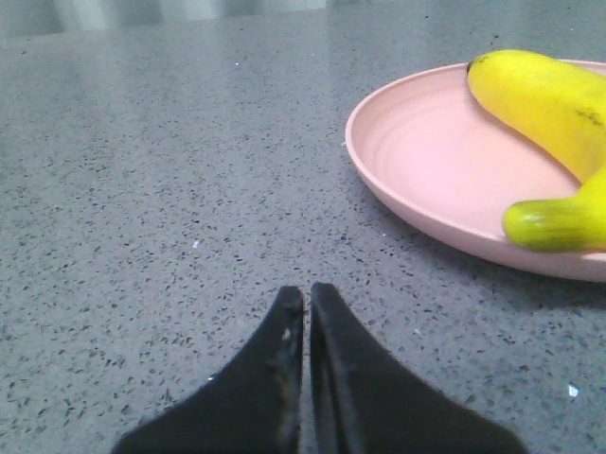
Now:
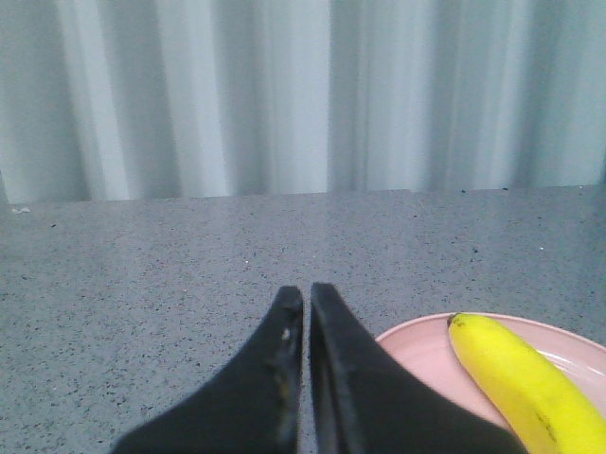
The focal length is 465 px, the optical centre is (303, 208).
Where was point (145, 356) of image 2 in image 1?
[126, 134]
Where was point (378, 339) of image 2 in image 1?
[386, 86]
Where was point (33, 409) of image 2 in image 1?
[4, 177]
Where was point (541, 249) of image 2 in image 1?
[571, 29]
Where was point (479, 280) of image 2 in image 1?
hidden
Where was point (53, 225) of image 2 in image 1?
[23, 51]
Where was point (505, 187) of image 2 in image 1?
out of view
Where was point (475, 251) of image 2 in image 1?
[496, 36]
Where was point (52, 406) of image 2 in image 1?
[25, 174]
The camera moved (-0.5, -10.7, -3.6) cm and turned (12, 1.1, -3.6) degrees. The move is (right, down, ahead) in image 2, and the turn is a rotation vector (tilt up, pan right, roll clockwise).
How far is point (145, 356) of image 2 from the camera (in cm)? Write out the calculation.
Match in image 1: (126, 134)
Lens distortion: small
Corrected for the turn = (126, 134) rotated by (-12, -1.1, 3.6) degrees = (120, 221)
Shift in y = 221 − 356 = -135 px
Pixels from centre = 221 − 208 = 13 px
Depth = (focal length × move down − pixels from centre × move ahead) ÷ shift = (465 × (-10.7) − 13 × (-3.6)) ÷ (-135) = (-4975.5 − (-46.8)) ÷ (-135) = -4928.7 ÷ (-135) = 36.5 cm
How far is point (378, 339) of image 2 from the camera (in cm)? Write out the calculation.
Match in image 1: (386, 86)
Lens distortion: small
Corrected for the turn = (386, 86) rotated by (-12, -1.1, 3.6) degrees = (379, 191)
Shift in y = 191 − 339 = -148 px
Pixels from centre = 191 − 208 = -17 px
Depth = (focal length × move down − pixels from centre × move ahead) ÷ shift = (465 × (-10.7) − (-17) × (-3.6)) ÷ (-148) = (-4975.5 − 61.2) ÷ (-148) = -5036.7 ÷ (-148) = 34.0 cm
